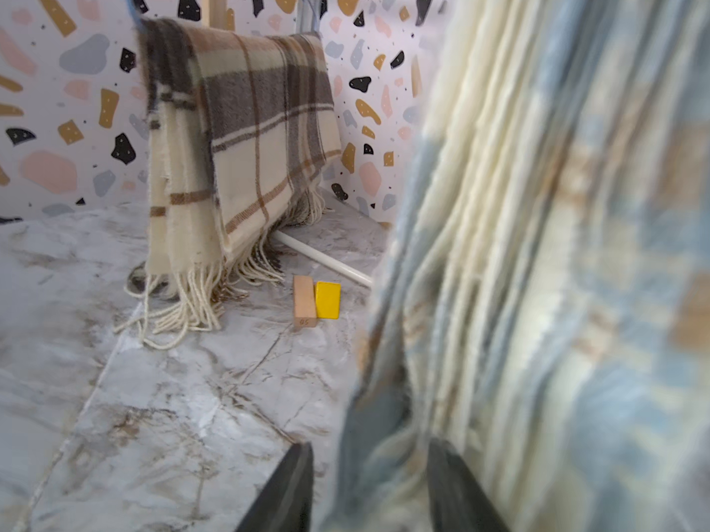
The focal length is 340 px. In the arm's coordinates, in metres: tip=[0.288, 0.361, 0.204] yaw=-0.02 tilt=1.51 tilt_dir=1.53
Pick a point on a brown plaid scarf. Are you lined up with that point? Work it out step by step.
Brown plaid scarf: at (244, 133)
Spot straight below the gripper: below the picture
Error right in the picture ≈ -0.125 m
Error up in the picture ≈ 0.274 m
Picture right, in the arm's axes = (cos(yaw), sin(yaw)) = (cos(-0.02), sin(-0.02)) = (1.000, -0.020)
Picture up, in the arm's axes = (-sin(yaw), cos(yaw)) = (0.020, 1.000)
Move = error right · picture right + error up · picture up = -0.125 · (1.000, -0.020) + 0.274 · (0.020, 1.000) = (-0.120, 0.277) m
New position = tip + move = (0.288, 0.361) + (-0.120, 0.277) = (0.168, 0.638) m
Length of the move = √((-0.120)² + 0.277²) = 0.302 m
Lined up (within 0.02 m)? 0.302 ≥ 0.02, so no
